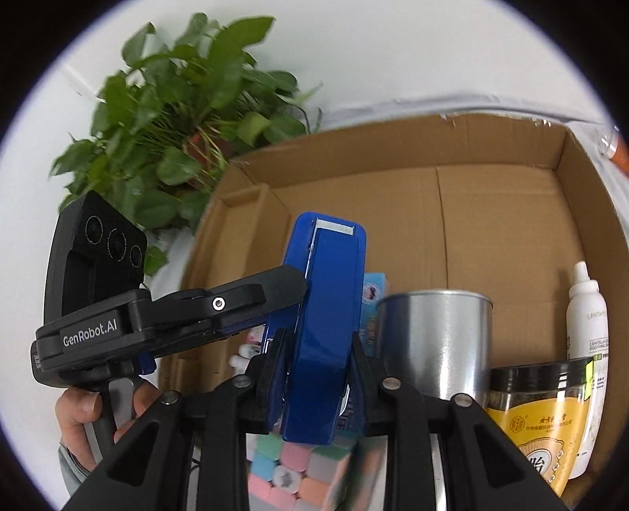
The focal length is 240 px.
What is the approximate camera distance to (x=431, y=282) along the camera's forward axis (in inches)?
8.18

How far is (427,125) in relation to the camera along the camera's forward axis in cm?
21.4

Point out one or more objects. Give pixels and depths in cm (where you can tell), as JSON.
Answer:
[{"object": "white spray bottle", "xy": [587, 315]}, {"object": "open cardboard box", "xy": [492, 219], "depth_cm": 19.8}, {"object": "yellow-labelled jar", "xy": [546, 416]}, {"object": "steel can", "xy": [432, 345], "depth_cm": 11.5}, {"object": "potted plant", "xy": [176, 118], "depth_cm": 26.2}, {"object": "pastel puzzle cube", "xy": [299, 476]}]

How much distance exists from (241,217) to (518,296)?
0.318m

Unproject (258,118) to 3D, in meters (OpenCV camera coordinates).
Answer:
(-0.076, -0.215, 0.294)

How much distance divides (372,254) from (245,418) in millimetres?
209

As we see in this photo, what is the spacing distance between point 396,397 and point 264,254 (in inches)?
9.11

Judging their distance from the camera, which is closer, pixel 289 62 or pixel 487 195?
pixel 487 195

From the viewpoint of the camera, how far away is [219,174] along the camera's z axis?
321 millimetres

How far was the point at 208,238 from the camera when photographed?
28.1 cm

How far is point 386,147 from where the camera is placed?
0.257 m

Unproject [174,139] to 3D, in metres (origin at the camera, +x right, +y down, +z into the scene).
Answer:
(-0.205, -0.192, 0.282)

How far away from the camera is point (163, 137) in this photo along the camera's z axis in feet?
0.881

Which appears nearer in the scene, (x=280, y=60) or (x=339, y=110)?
(x=280, y=60)

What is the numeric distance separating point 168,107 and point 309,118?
0.257 meters

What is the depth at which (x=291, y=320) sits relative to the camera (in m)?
0.128

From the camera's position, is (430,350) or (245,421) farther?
(430,350)

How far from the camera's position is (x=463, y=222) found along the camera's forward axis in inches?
8.41
